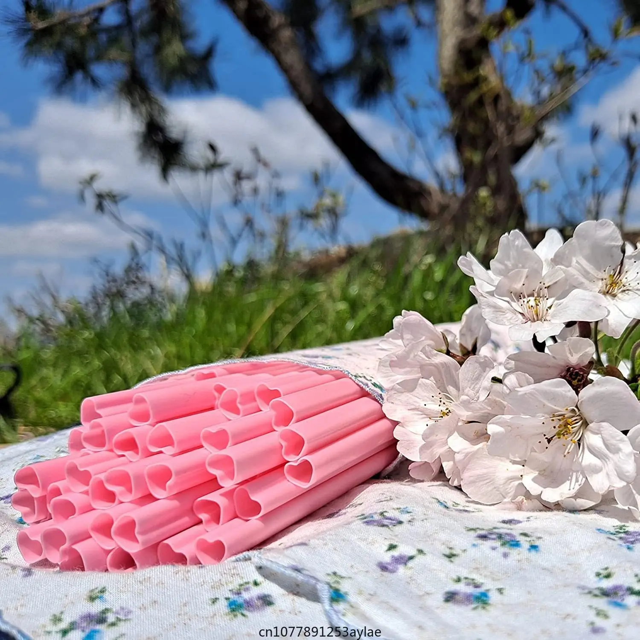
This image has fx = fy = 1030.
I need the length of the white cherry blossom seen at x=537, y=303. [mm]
close to 35 mm
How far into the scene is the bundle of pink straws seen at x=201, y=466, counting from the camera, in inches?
11.8 in, roughly.
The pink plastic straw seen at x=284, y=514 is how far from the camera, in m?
The pink plastic straw seen at x=284, y=514 sits about 0.299 m away.
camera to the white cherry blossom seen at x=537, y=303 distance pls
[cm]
About 28.5 cm from the camera.
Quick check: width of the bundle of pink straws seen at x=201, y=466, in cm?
About 5.5 cm, judging by the image.
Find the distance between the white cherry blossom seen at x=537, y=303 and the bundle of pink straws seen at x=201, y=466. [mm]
About 106 mm apart.
